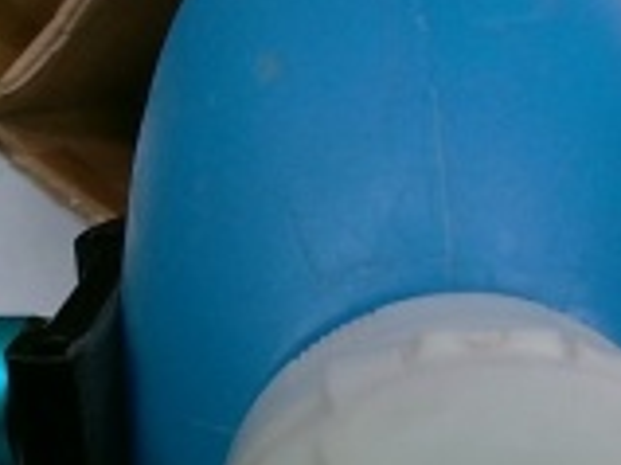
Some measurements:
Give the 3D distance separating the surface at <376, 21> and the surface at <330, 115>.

1.2 cm

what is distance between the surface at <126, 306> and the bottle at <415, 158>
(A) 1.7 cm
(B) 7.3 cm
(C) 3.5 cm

C

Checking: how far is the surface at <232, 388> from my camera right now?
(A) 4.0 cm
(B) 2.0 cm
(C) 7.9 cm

C

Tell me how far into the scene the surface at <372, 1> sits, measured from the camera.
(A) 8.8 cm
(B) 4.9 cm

A

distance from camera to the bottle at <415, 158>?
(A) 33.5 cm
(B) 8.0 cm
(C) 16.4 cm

B

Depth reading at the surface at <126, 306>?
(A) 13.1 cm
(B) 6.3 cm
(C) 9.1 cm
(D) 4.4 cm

C

